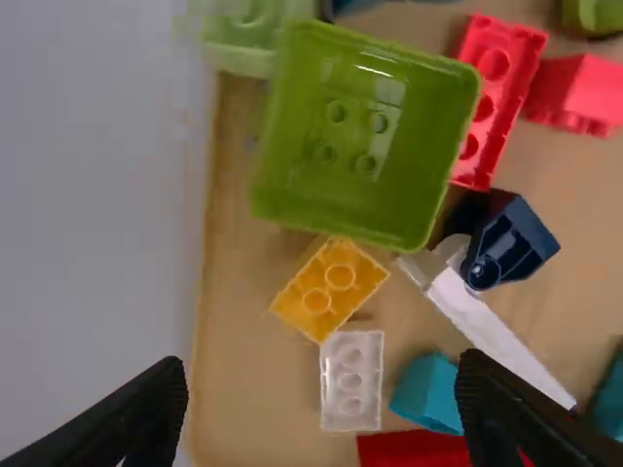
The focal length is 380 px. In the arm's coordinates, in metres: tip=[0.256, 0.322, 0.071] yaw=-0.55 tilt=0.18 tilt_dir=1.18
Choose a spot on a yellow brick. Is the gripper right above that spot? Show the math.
Yellow brick: pixel (332, 288)
Spot straight below the gripper: (326, 268)
Gap right in the picture ≈ 0.003 m
Gap up in the picture ≈ -0.009 m
Picture right, in the arm's axes = (cos(yaw), sin(yaw)) = (cos(-0.55), sin(-0.55)) = (0.853, -0.523)
Picture up, in the arm's axes = (-sin(yaw), cos(yaw)) = (0.523, 0.853)
Move = gap right × picture right + gap up × picture up = 0.003 × (0.853, -0.523) + (-0.009) × (0.523, 0.853) = (-0.002, -0.009) m
Target = tip + move = (0.256, 0.322) + (-0.002, -0.009) = (0.254, 0.313) m
Distance to move = √((-0.002)² + (-0.009)²) = 0.009 m
Lined up (within 0.02 m)? 0.009 < 0.02, so yes
